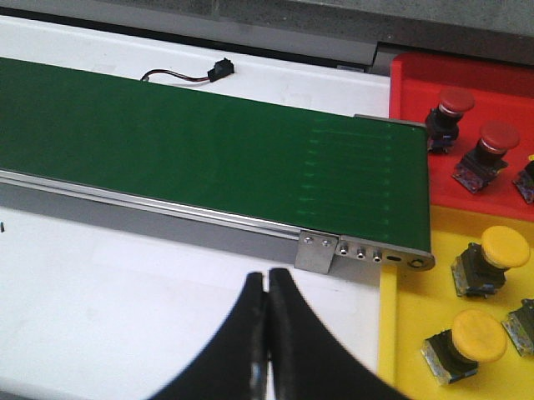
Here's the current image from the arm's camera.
Q: Whether the yellow tray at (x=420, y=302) is to the gripper's right.
(A) Yes
(B) No
A: (A) Yes
Q: Could you estimate how far the red button at (x=459, y=100) is from the fingertips of the gripper?
(A) 255 mm
(B) 408 mm
A: (B) 408 mm
Q: Find the distance between the yellow tray and the camera.
(A) 262 mm
(B) 389 mm
A: (B) 389 mm
